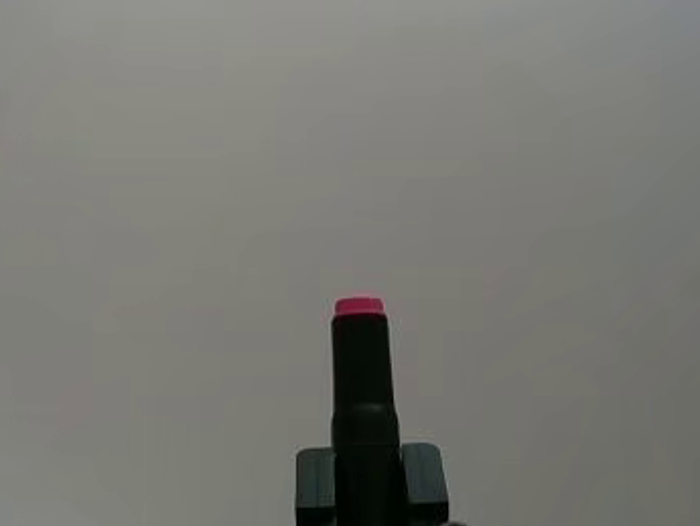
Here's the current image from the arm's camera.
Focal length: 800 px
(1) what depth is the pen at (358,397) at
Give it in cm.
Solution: The camera is 15.6 cm from the pen at (358,397).
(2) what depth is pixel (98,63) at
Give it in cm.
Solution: The camera is 54.9 cm from pixel (98,63).
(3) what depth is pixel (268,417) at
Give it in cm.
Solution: The camera is 48.7 cm from pixel (268,417).
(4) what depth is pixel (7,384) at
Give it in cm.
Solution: The camera is 55.8 cm from pixel (7,384).
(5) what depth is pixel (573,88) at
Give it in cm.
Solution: The camera is 43.7 cm from pixel (573,88).
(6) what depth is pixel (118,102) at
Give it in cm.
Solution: The camera is 54.2 cm from pixel (118,102).
